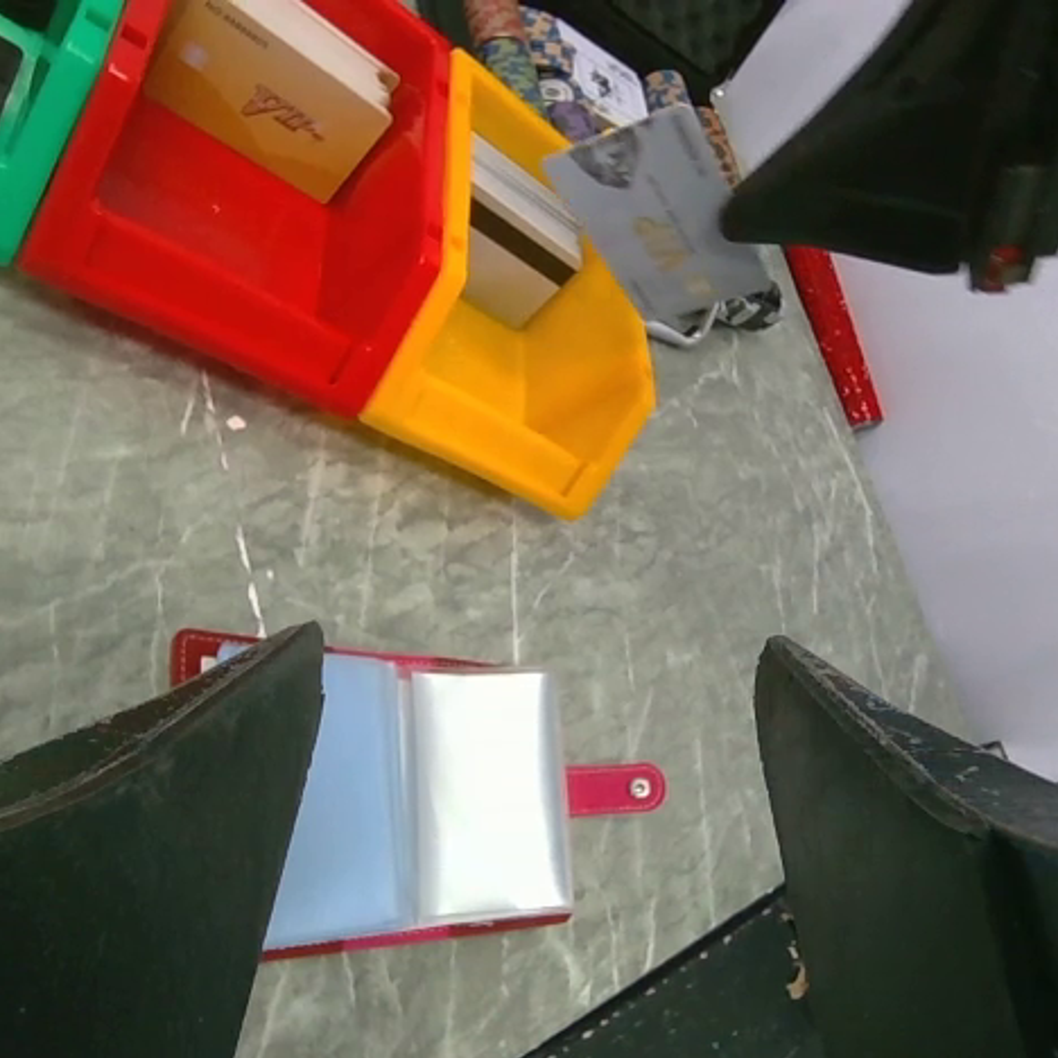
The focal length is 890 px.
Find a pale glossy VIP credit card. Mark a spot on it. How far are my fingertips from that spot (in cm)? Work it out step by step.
Where the fingertips would meet: at (535, 653), depth: about 14.9 cm
Pale glossy VIP credit card: at (643, 186), depth: about 29.4 cm
Ahead = object depth - fingertip depth = 29.4 - 14.9 = 14.5 cm
Right of the fingertips: about 3.0 cm
Down from the fingertips: about -13.9 cm
Total distance = sqrt(ahead^2 + right^2 + down^2) = sqrt(14.5^2 + 3.0^2 + (-13.9)^2) = 20.3 cm
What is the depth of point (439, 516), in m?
0.394
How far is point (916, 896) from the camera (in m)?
0.080
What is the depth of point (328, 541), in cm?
34.6
